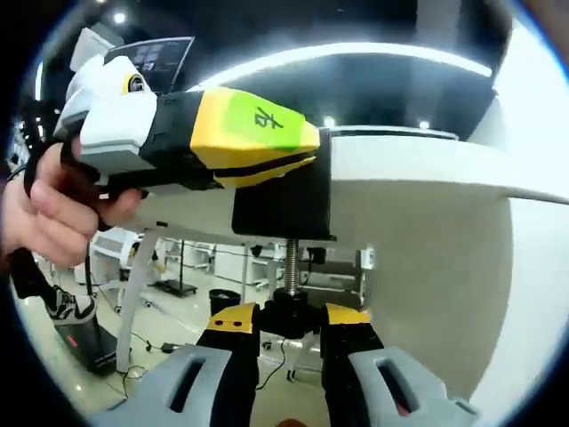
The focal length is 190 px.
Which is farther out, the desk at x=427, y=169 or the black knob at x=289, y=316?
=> The black knob.
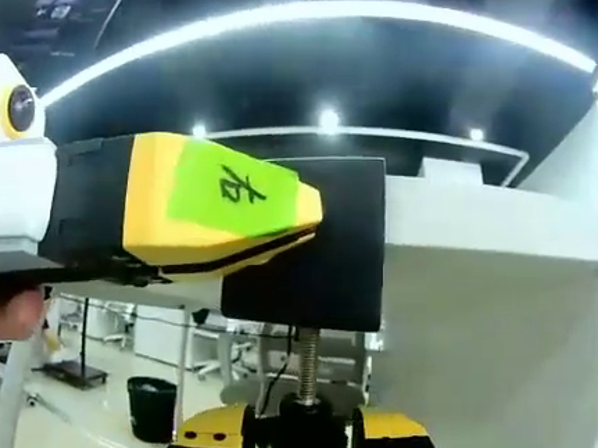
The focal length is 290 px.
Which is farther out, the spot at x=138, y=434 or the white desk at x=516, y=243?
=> The spot at x=138, y=434.
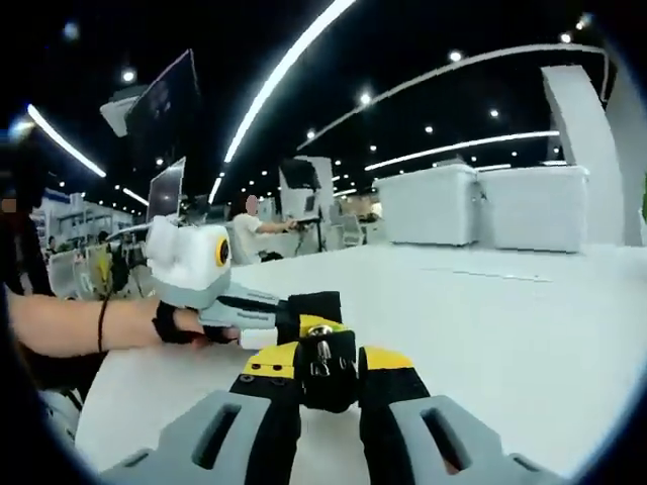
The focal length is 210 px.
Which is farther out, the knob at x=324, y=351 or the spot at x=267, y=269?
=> The spot at x=267, y=269.
